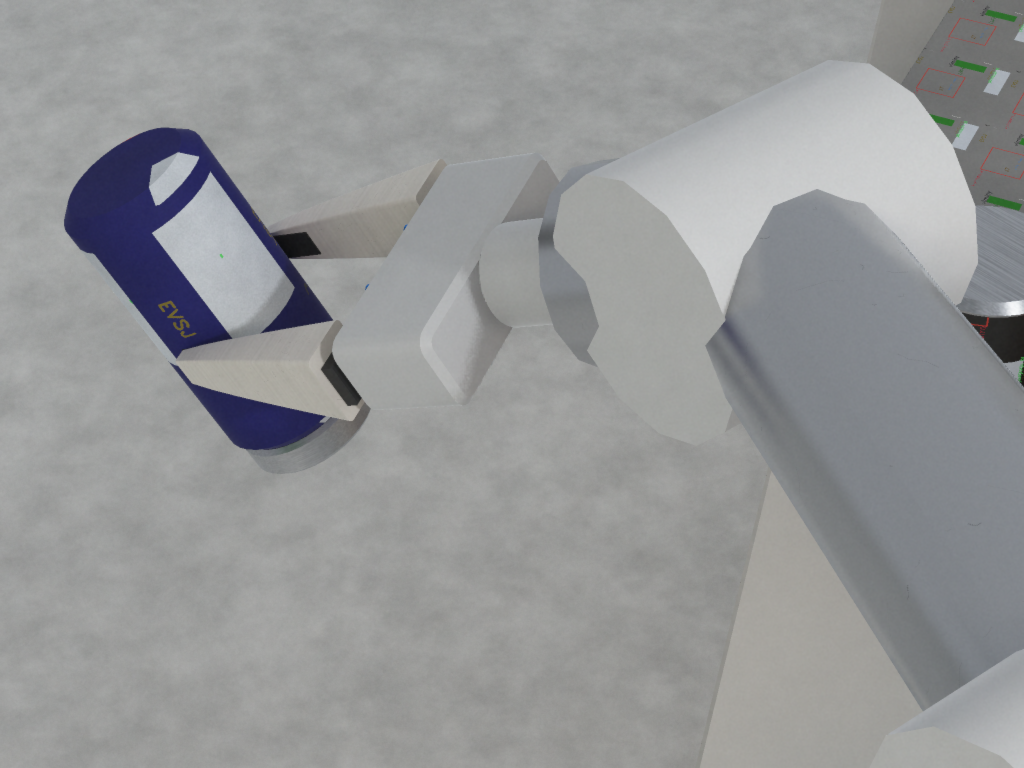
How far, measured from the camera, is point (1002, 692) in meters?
0.549

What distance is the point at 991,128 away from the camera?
116.7cm

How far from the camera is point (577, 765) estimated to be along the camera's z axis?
2.082 m

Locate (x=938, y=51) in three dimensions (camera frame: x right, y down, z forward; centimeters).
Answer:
(22.3, -17.4, 121.7)

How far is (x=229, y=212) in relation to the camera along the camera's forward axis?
0.940 metres

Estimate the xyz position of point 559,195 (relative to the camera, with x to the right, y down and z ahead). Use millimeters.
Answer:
(17, -67, 831)

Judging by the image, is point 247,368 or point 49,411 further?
point 49,411

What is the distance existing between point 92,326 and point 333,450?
1593 mm

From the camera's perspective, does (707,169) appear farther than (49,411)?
No

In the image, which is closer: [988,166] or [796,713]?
[796,713]

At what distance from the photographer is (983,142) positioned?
45.60 inches

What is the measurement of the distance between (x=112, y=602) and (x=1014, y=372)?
54.57 inches

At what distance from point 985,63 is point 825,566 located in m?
0.324

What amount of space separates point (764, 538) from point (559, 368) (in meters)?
1.434

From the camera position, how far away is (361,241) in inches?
38.05

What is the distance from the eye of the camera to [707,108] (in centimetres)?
280.5

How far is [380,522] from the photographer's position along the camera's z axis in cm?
230.9
